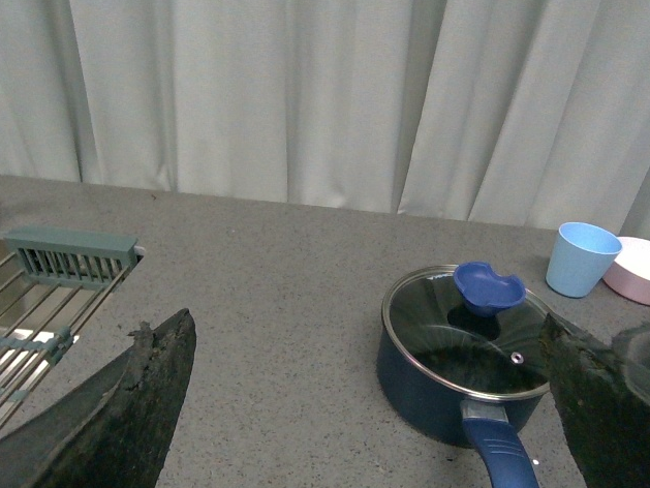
Prompt: Tell me the distance from the viewpoint to the spot at pixel (x=69, y=402).
Response: 2.6 in.

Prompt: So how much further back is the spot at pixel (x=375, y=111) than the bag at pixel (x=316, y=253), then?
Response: Can't see any bag.

Prompt: Point to a pot.
Response: (x=435, y=392)

